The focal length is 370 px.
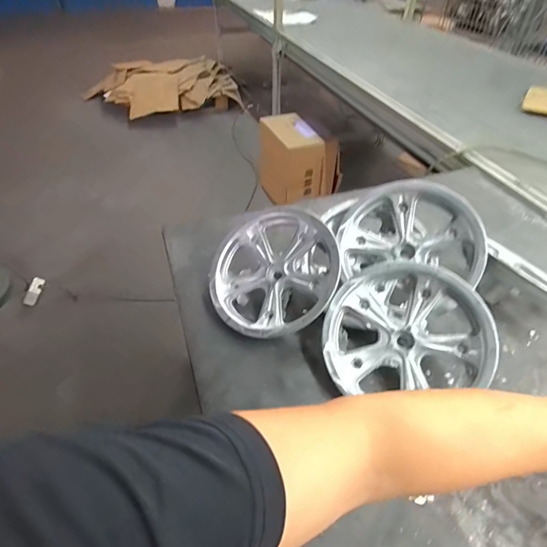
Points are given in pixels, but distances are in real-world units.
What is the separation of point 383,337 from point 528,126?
3.779 ft

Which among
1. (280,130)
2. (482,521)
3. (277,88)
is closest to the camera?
(482,521)

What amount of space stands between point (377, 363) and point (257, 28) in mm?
2367

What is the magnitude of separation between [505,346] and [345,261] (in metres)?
0.28

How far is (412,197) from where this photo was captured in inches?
22.95

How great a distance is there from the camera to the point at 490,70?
156.9 cm

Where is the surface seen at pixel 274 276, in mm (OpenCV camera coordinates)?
(2, 4, 607)

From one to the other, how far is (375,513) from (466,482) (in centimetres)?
17.4

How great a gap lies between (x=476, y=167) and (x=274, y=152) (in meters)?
1.01

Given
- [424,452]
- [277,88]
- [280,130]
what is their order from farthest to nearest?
[277,88]
[280,130]
[424,452]

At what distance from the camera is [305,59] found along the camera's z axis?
1812mm

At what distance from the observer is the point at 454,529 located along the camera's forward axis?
1.306ft

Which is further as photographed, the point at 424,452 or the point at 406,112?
the point at 406,112

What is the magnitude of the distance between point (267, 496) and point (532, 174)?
3.296 ft

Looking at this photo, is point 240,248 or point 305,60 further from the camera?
point 305,60

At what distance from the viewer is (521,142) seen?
1.22m

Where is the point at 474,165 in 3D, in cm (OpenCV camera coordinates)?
(51.8, -27.9, 94.2)

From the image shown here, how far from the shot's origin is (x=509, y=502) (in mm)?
416

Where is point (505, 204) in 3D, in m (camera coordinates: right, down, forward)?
(0.527, -0.157, 0.829)

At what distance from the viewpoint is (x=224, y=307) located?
0.58 metres

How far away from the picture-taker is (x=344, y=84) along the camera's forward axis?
1.58 metres

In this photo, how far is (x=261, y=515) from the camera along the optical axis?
199 millimetres

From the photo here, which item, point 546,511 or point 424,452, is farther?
point 546,511
